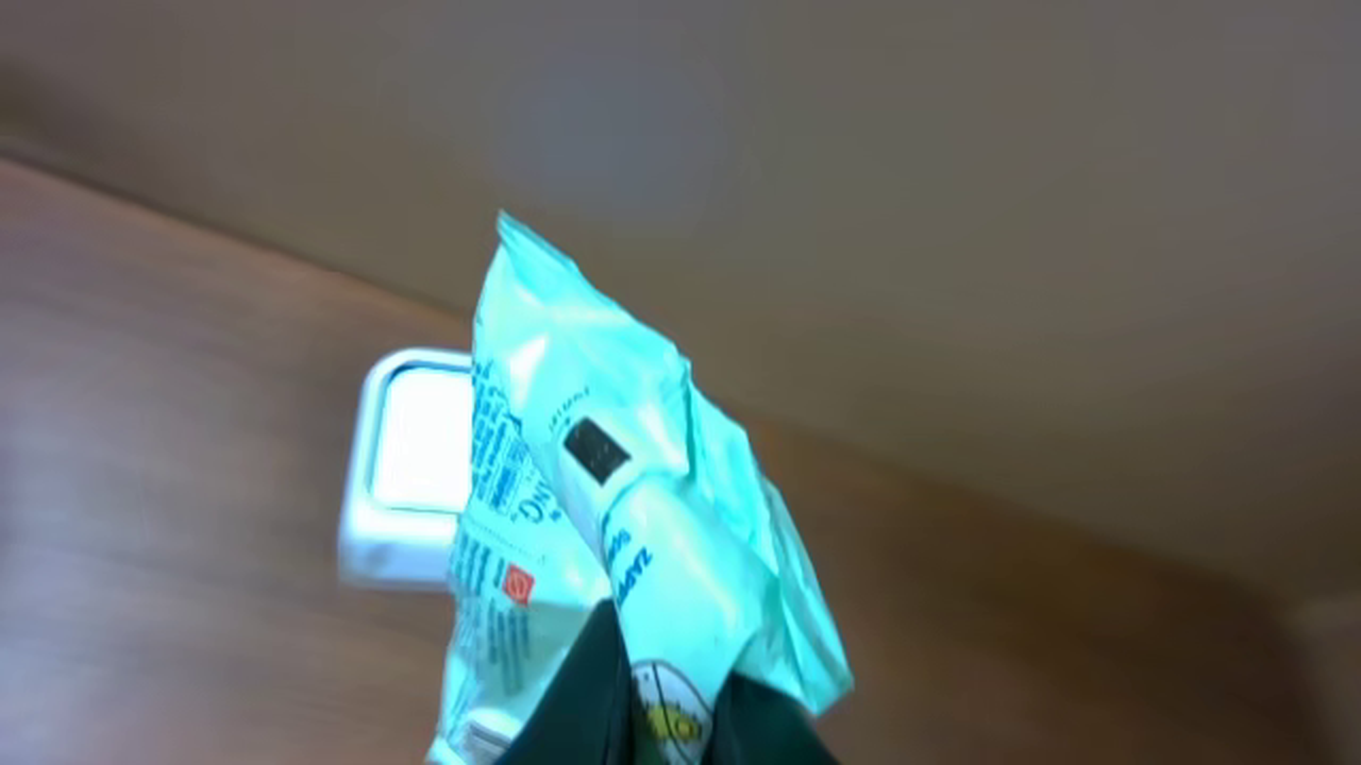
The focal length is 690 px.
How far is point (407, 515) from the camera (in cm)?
37.7
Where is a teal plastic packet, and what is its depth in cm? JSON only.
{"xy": [617, 457], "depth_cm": 8.6}
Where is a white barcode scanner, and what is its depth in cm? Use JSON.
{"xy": [400, 485], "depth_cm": 38.0}
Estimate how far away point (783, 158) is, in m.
0.362
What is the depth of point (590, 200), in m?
0.411
